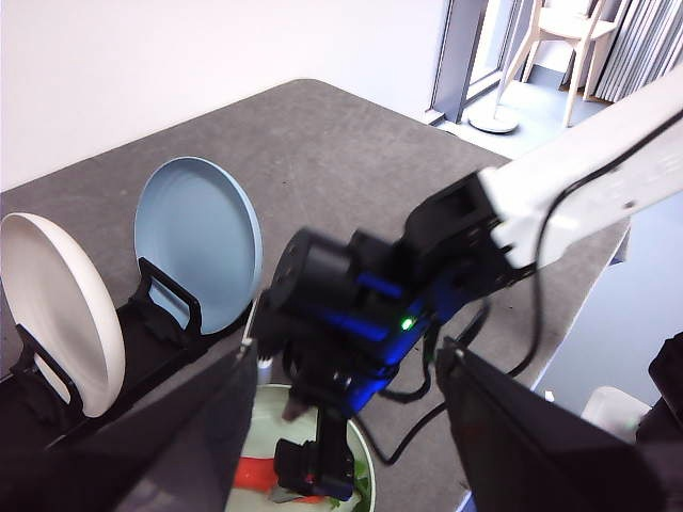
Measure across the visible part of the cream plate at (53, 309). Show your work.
Physical span ≈ 19.2 cm
Edge pixels: (14, 213), (110, 405)
Span in the image = √((110 − 14)² + (405 − 213)²) = 215 px
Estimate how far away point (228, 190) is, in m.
0.531
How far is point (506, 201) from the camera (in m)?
0.287
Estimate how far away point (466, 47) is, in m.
2.274
